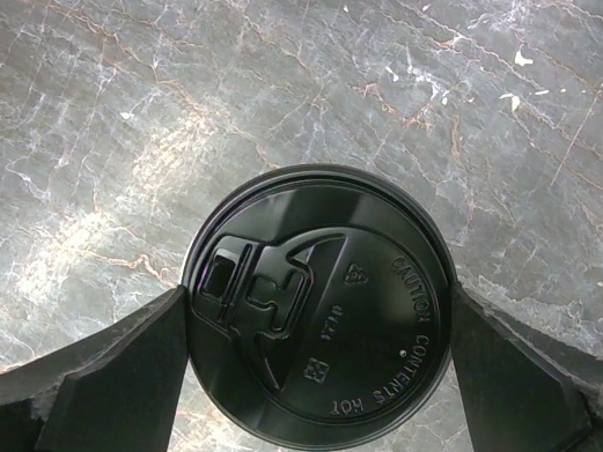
How much distance lies between pixel column 123, row 230 and pixel column 568, row 395, point to point?
[A] 82.3cm
[B] 25.5cm
[C] 45.8cm
Answer: [B] 25.5cm
In this picture, how far from the camera is pixel column 123, row 230?
[A] 62.5cm
[B] 28.5cm
Answer: [B] 28.5cm
When you look at this photo, can you tell me which of the two, pixel column 122, row 229 or pixel column 332, row 182, is positioned farther away from the camera that took it?
[A] pixel column 332, row 182
[B] pixel column 122, row 229
Answer: [B] pixel column 122, row 229
Length of the straight line joining pixel column 348, row 185 and pixel column 282, row 400?
[A] 4.4cm
[B] 6.8cm
Answer: [B] 6.8cm
Is pixel column 568, row 395 nearer to the camera than pixel column 348, row 185, or the other way round?
[A] pixel column 348, row 185
[B] pixel column 568, row 395
Answer: [B] pixel column 568, row 395
Work out how far pixel column 282, row 400 is from the camera's viewpoint.
[A] 15.0cm
[B] 27.9cm
Answer: [A] 15.0cm
What is the depth value of pixel column 397, row 405?
[A] 7.5cm
[B] 10.6cm
[C] 14.9cm
[D] 20.9cm
Answer: [C] 14.9cm
How far is pixel column 332, row 182 from pixel column 122, row 229?
[A] 17.5cm
[B] 34.8cm
[C] 4.4cm
[D] 8.8cm
Answer: [A] 17.5cm
